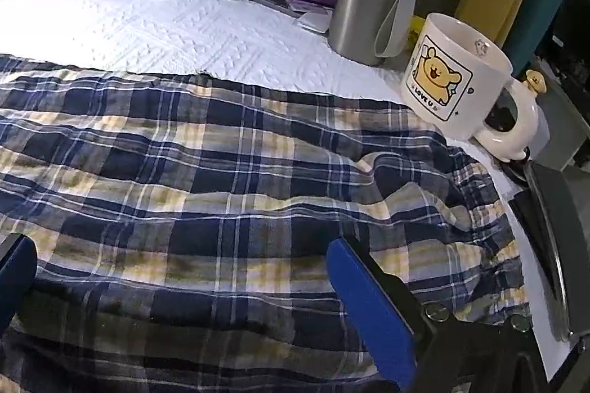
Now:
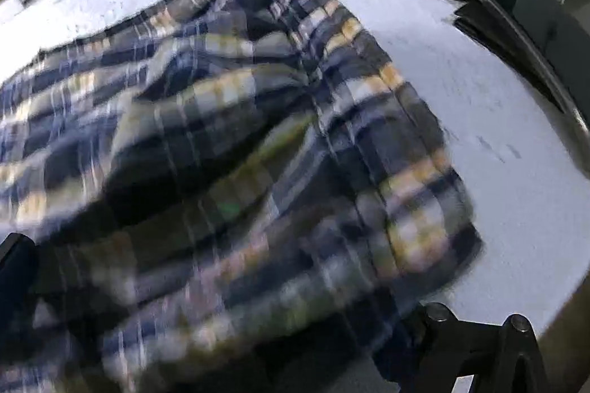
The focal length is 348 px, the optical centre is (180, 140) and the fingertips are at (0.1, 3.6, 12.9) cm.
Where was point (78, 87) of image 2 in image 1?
[274, 148]
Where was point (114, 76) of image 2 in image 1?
[318, 159]
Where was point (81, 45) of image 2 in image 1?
[259, 95]
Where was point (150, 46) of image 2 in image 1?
[336, 139]
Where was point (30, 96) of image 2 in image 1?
[202, 124]
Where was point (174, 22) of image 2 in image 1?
[357, 125]
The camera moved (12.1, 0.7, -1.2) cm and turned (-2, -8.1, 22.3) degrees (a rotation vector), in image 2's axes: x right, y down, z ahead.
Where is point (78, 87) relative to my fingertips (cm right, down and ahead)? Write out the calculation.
Match in image 1: (274, 148)
Lens distortion: small
With the camera's turn undone = (274, 148) rotated by (2, 8.1, -22.3) degrees = (322, 88)
Shift in x = 322 - 78 = 244 px
Pixels from centre = 322 - 180 = 142 px
Depth = (focal length * move right - pixels from centre * move ahead) / shift = (348 * 12.1 - 142 * (-1.2)) / 244 = (4210.8 - (-170.4)) / 244 = 4381.2 / 244 = 18.0 cm
Right of the camera ~ -5.5 cm
Down from the camera ~ -2.8 cm
From the fingertips = (right, down, depth) - fingertips = (-5.5, -2.8, 18.0) - (0.1, 3.6, 12.9) = (-5.6, -6.4, 5.1) cm
If I closed now, would that point be between the fingertips? no
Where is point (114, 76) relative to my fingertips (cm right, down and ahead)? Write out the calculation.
Match in image 1: (318, 159)
Lens distortion: small
With the camera's turn undone = (318, 159) rotated by (2, 8.1, -22.3) degrees = (372, 80)
Shift in x = 372 - 114 = 258 px
Pixels from centre = 372 - 180 = 192 px
Depth = (focal length * move right - pixels from centre * move ahead) / shift = (348 * 12.1 - 192 * (-1.2)) / 258 = (4210.8 - (-230.4)) / 258 = 4441.2 / 258 = 17.2 cm
Right of the camera ~ -3.4 cm
Down from the camera ~ -3.3 cm
From the fingertips = (right, down, depth) - fingertips = (-3.4, -3.3, 17.2) - (0.1, 3.6, 12.9) = (-3.5, -6.9, 4.3) cm
If I closed now, would that point be between the fingertips? no
